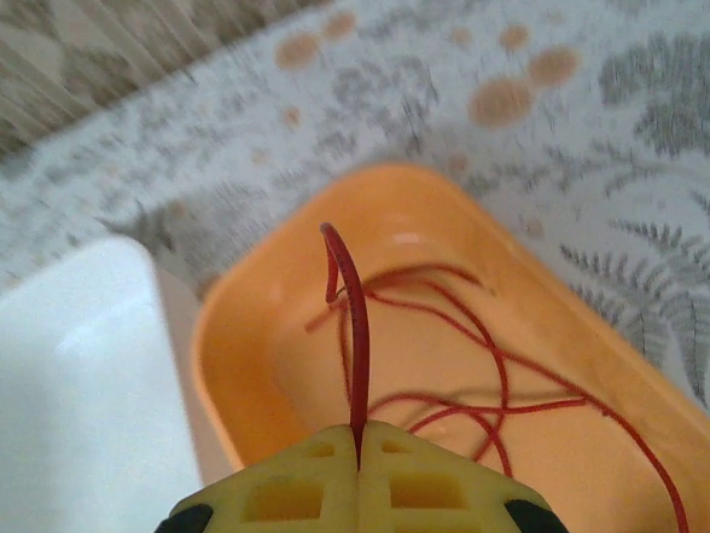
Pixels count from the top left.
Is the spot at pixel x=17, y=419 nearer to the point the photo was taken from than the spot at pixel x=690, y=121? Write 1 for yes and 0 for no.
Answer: 0
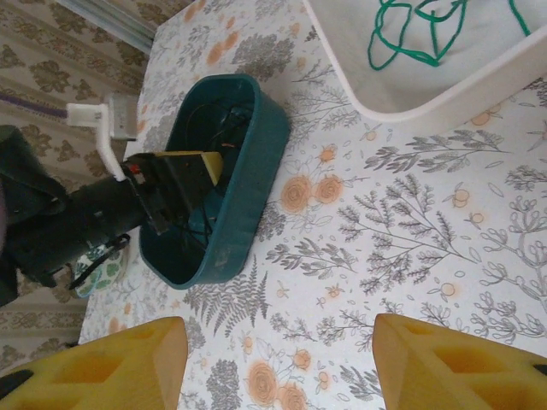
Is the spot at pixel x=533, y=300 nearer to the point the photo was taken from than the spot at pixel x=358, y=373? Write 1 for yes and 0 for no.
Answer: 1
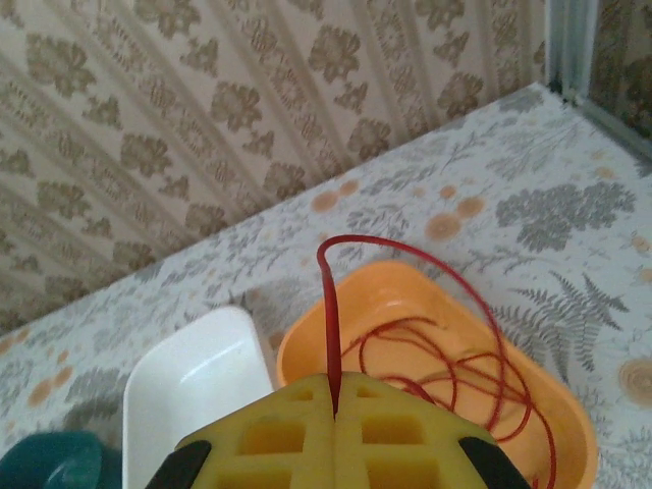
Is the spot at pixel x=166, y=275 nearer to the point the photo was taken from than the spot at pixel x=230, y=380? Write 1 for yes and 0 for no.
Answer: 0
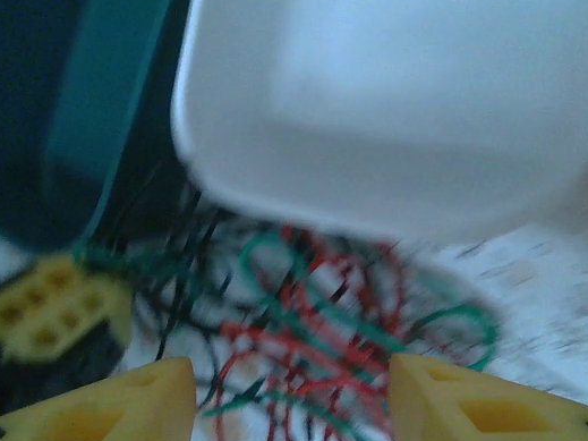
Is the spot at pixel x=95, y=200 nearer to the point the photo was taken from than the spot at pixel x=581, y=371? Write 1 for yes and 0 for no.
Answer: 0
